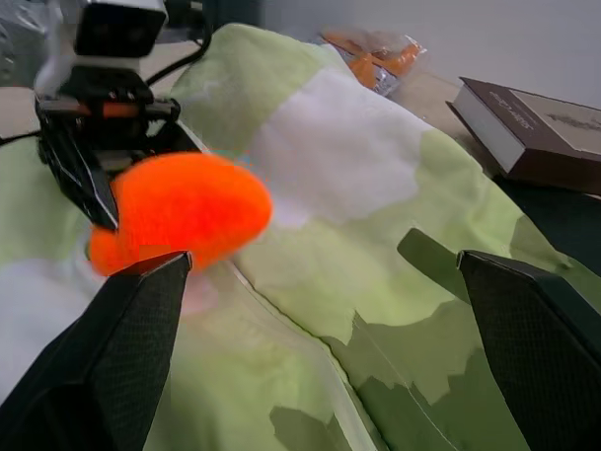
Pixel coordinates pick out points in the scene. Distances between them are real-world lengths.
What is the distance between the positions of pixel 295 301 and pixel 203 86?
169 millimetres

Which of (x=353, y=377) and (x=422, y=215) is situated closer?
(x=353, y=377)

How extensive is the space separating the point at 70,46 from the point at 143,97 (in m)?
0.044

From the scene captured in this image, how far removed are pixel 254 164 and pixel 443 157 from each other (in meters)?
0.132

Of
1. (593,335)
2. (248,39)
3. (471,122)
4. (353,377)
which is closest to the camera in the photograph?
(593,335)

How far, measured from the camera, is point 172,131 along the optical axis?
0.243 metres

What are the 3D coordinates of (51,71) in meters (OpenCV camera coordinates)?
(-0.141, -0.088, 0.217)

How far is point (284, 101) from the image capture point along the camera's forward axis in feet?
0.886

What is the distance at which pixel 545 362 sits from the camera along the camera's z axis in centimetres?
6.9

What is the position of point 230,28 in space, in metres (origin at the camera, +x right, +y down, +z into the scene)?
(-0.050, -0.140, 0.275)

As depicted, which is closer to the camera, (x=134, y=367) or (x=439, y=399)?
(x=134, y=367)

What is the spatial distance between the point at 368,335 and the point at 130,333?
17.1 cm

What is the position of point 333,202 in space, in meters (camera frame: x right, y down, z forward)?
(0.023, -0.016, 0.277)

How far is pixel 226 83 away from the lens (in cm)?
27.4

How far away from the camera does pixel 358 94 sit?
271 millimetres

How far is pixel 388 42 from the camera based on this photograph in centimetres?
63.9

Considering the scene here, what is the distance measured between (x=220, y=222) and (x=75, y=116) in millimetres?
102

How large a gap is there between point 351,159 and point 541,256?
6.06 inches

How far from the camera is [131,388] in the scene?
66mm

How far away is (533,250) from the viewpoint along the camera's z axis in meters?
0.283

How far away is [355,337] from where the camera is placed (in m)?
0.214

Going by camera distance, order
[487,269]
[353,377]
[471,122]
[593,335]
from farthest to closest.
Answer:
[471,122] → [353,377] → [487,269] → [593,335]

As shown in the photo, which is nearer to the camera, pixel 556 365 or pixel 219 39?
pixel 556 365
